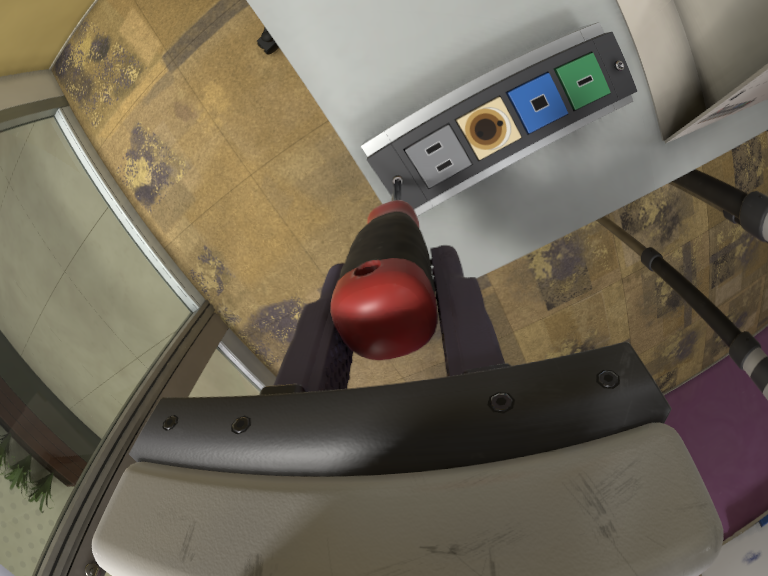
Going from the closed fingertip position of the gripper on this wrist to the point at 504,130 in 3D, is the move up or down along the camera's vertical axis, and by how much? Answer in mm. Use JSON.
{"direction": "up", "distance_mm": 120}

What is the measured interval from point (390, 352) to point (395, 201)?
0.312 ft

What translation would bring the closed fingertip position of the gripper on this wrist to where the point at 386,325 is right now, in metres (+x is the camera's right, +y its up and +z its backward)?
(-0.004, -0.017, 0.053)

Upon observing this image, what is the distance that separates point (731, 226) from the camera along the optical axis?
1005 mm

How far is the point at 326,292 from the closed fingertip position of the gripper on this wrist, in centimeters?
3.5

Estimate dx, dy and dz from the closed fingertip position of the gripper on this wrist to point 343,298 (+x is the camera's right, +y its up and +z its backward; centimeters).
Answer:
(-1.6, -0.9, 5.1)

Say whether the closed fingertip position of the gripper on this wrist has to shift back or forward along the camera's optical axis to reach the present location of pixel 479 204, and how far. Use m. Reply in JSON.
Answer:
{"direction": "forward", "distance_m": 0.185}

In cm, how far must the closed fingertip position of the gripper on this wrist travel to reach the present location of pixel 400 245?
3.7

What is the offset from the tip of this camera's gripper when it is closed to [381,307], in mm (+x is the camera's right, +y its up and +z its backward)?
(-5, -11, 55)

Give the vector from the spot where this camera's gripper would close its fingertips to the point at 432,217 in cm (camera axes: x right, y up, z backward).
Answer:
(4.4, 6.5, -19.5)

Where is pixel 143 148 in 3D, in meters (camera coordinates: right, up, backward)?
(-0.857, 0.497, -0.989)

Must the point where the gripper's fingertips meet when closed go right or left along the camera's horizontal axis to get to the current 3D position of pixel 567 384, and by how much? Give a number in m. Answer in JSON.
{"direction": "right", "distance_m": 0.028}

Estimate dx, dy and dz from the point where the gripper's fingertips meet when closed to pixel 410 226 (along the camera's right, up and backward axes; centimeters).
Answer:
(0.6, 1.8, 1.6)

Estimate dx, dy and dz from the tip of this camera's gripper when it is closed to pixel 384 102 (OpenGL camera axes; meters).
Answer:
(-0.004, 0.163, -0.139)

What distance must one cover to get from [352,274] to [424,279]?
0.022 m

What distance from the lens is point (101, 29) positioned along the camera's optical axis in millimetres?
734

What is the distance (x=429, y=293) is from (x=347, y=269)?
0.028m

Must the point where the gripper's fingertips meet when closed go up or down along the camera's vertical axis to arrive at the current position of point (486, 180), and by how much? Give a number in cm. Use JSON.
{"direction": "up", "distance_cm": 9.9}

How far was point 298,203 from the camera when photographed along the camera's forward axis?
1.095 meters

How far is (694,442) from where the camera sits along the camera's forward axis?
3.946ft
